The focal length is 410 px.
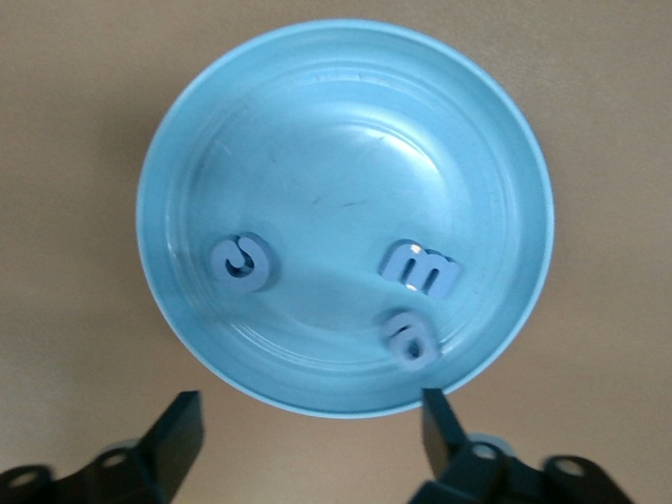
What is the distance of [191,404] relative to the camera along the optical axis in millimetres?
141

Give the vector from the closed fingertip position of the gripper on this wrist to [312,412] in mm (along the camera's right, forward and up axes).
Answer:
(-3, 59, -27)

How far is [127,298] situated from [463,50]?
0.221 meters

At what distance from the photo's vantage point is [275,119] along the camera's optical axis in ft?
0.636

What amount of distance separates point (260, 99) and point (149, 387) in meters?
0.188

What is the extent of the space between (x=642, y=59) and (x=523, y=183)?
3.02 inches

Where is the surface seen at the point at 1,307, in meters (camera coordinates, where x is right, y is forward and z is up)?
(-0.200, 0.239, -0.032)

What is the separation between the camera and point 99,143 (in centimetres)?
20.5

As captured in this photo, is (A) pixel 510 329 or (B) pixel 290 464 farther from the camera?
(B) pixel 290 464

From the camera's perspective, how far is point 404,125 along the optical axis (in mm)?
193

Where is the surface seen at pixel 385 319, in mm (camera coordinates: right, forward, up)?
(26, 226, -37)

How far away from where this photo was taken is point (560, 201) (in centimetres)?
20.5

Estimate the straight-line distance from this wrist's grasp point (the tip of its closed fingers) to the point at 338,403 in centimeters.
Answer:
6.9

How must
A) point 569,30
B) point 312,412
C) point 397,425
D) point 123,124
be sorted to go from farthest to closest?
point 397,425 → point 312,412 → point 123,124 → point 569,30

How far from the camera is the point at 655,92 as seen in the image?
18.7cm

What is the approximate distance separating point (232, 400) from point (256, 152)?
0.154 meters

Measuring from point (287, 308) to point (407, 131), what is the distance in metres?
0.113

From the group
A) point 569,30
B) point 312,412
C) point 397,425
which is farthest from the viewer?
point 397,425

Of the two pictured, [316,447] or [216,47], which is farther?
[316,447]

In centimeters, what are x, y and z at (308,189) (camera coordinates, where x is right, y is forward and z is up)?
(-1.5, 20.5, 3.2)

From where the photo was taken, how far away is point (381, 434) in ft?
0.846

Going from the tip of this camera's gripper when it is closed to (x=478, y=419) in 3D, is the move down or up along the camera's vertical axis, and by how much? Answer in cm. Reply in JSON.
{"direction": "down", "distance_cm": 4.3}

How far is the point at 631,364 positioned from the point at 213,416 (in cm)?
25.5

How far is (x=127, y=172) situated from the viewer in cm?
21.0

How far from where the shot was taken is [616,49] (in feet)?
0.597

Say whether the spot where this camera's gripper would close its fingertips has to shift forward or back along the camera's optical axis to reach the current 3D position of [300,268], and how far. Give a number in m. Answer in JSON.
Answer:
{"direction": "forward", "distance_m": 0.055}
